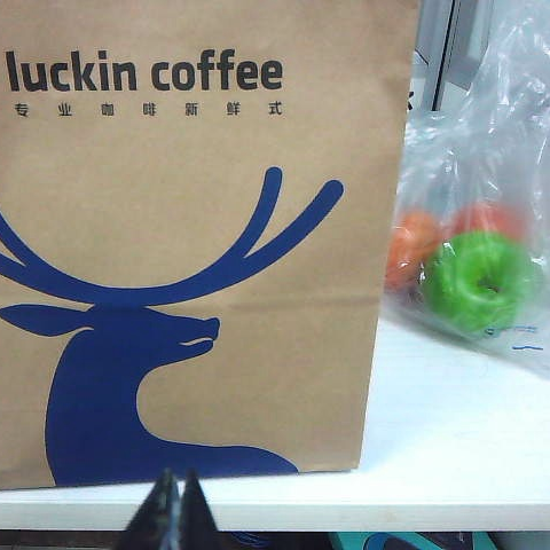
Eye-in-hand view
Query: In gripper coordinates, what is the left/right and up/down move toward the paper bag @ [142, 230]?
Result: Aligning the claw with the paper bag @ [142, 230] in the gripper frame takes 31 millimetres to the left and 20 millimetres down.
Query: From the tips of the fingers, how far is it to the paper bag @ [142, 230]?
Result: The paper bag lies roughly 144 millimetres from the fingertips.
